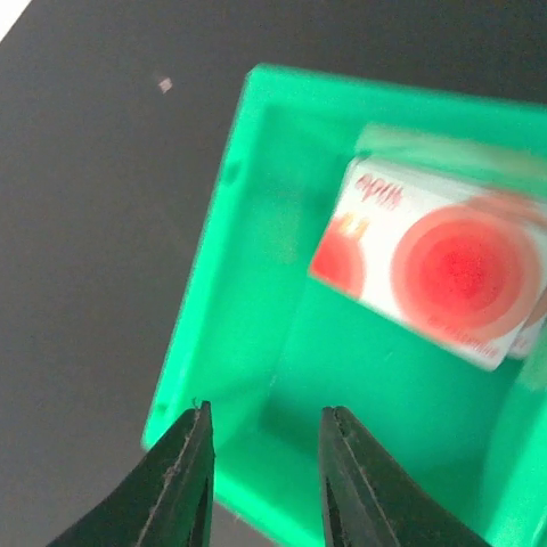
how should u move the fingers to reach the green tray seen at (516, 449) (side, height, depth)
6.6 cm to the right / 2.0 cm down / 1.4 cm forward
